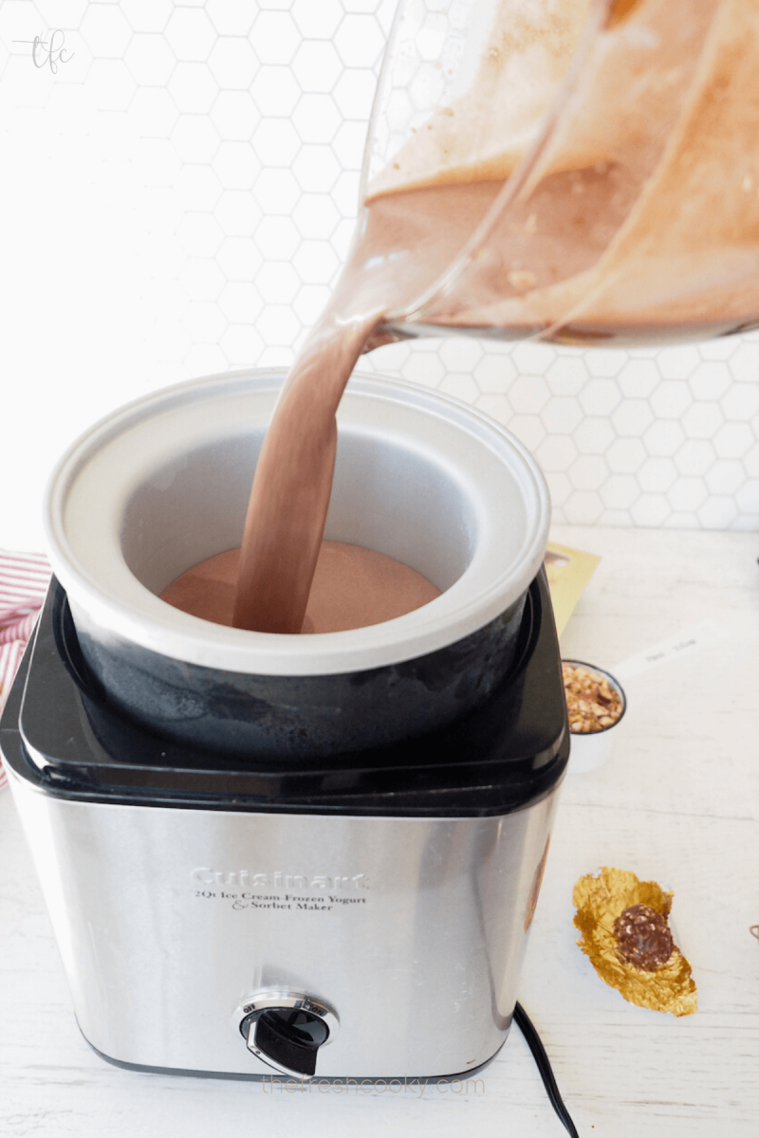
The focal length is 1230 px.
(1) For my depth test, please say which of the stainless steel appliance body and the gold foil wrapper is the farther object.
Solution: the gold foil wrapper
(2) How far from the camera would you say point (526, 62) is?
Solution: 0.446 metres
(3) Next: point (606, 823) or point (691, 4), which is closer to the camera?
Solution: point (691, 4)
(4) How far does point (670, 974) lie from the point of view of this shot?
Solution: 0.583 metres
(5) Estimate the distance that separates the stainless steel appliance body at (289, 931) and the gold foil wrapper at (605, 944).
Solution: 0.190 metres
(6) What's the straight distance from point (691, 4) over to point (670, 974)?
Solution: 0.428 metres
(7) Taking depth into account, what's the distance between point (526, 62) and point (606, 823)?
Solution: 0.398 metres
